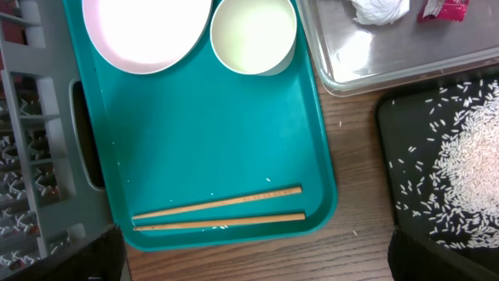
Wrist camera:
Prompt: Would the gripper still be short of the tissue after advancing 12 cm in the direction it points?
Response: Yes

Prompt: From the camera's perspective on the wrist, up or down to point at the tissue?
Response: Up

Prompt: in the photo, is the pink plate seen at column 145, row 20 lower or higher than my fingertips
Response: Higher

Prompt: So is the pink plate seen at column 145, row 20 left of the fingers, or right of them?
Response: Left

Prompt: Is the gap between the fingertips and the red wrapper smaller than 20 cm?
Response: No

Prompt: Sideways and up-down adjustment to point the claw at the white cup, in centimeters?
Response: 0.3 cm to the left; 6.2 cm up

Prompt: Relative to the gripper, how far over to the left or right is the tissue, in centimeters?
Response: 11.2 cm to the right

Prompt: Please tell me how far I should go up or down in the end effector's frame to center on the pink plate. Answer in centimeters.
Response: 6.2 cm up

